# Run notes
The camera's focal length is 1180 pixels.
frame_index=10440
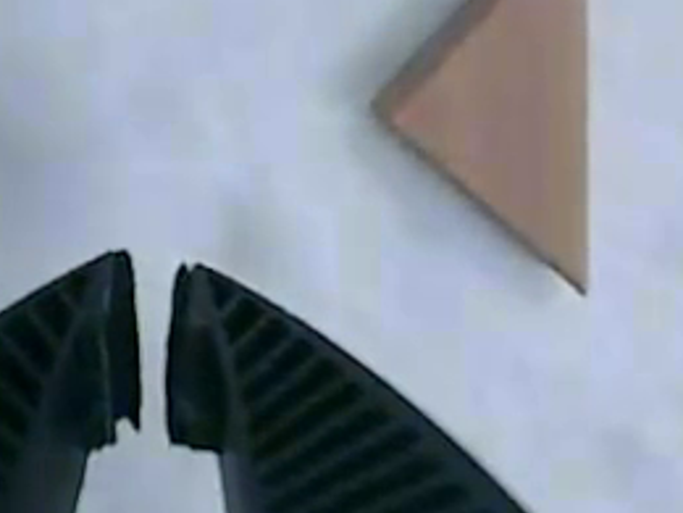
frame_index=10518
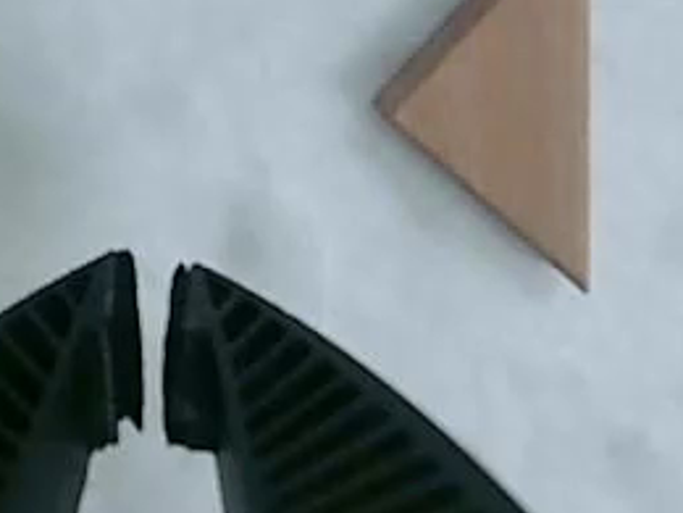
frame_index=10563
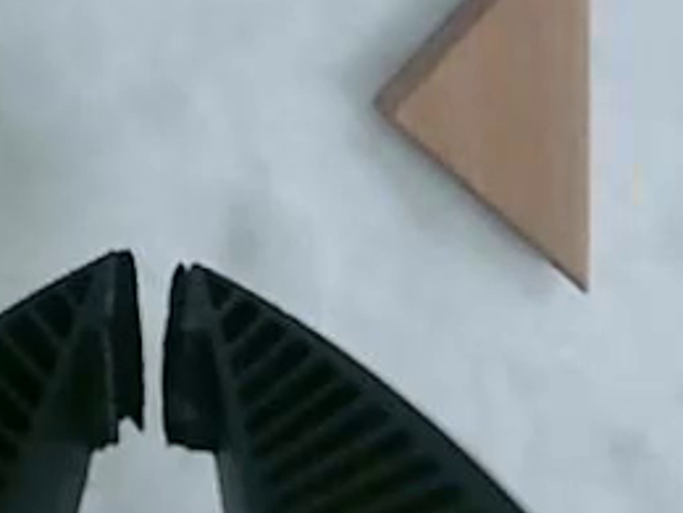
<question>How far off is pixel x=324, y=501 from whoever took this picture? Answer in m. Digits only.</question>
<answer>0.096</answer>
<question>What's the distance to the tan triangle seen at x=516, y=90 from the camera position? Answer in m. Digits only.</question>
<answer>0.141</answer>
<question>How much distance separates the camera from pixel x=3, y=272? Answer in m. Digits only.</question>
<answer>0.152</answer>
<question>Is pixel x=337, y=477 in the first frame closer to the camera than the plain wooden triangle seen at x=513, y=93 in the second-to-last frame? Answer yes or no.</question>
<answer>yes</answer>
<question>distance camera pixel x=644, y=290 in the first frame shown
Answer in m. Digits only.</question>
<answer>0.157</answer>
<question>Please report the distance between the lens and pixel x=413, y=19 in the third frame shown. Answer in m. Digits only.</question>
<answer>0.143</answer>
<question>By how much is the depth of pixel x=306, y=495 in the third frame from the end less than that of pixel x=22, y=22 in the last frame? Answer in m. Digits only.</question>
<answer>0.043</answer>
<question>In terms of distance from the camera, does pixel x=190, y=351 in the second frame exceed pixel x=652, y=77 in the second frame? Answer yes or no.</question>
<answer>no</answer>
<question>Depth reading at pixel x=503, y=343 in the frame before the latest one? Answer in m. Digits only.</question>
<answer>0.159</answer>
